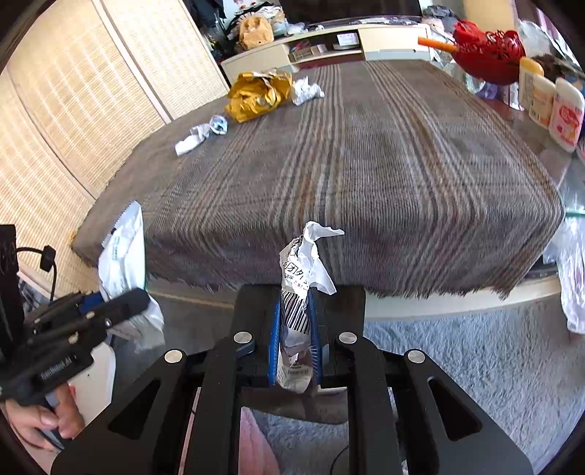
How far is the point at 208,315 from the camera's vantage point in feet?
1.96

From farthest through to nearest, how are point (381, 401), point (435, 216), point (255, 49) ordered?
point (255, 49)
point (435, 216)
point (381, 401)

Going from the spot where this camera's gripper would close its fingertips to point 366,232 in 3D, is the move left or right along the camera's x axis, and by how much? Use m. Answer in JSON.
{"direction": "right", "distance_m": 0.057}

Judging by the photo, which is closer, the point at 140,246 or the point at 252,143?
the point at 140,246

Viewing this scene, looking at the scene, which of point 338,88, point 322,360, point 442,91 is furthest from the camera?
point 338,88

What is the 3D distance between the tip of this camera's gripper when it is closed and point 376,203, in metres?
0.10

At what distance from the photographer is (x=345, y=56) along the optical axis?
1.16m

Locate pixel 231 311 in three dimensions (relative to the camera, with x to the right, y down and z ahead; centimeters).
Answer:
(-16.6, 19.3, 58.0)

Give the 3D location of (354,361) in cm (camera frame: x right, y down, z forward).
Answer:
(2.0, 3.8, 6.2)

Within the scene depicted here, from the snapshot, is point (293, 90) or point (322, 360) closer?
point (322, 360)

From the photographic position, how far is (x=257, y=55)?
1.16m

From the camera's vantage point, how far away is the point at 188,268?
29.7 centimetres

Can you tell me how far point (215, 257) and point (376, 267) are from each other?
0.567ft

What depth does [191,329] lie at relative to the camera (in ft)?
1.93

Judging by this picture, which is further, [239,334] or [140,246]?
[140,246]

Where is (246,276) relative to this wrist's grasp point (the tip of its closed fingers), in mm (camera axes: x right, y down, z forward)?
(-60, 11, 162)

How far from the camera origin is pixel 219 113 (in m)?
0.44

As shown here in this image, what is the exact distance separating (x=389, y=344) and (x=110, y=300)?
49.1cm

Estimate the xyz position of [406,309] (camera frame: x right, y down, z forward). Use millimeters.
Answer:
(233, 141, 403)

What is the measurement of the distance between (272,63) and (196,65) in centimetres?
63.5

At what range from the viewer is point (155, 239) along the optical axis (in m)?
0.24

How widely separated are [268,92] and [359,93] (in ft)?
0.47

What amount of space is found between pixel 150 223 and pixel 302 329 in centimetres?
25.6

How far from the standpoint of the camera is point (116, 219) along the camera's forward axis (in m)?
0.33

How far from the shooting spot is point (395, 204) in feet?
0.50

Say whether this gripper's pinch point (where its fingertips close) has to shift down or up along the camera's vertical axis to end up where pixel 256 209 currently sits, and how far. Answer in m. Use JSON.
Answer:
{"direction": "up", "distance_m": 0.064}

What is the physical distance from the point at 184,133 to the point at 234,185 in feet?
1.16
